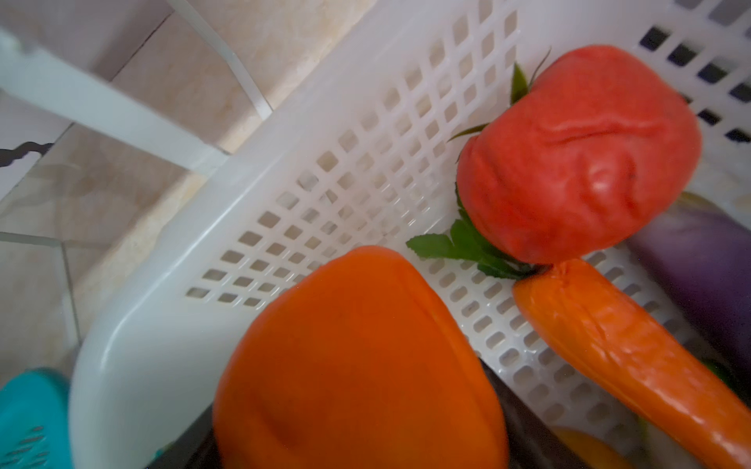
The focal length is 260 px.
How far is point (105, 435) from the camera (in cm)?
8.8
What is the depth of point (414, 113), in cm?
10.1
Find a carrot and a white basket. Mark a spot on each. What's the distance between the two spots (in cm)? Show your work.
Carrot: pixel (600, 331), depth ≈ 9.8 cm
White basket: pixel (340, 176), depth ≈ 10.4 cm
Offset across the image ≈ 11.2 cm
Depth offset = 10.4 − 9.8 = 0.6 cm
Distance = √(offset across the image² + depth offset²) = √(11.2² + 0.6²) = 11.2 cm
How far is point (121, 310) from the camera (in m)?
0.09
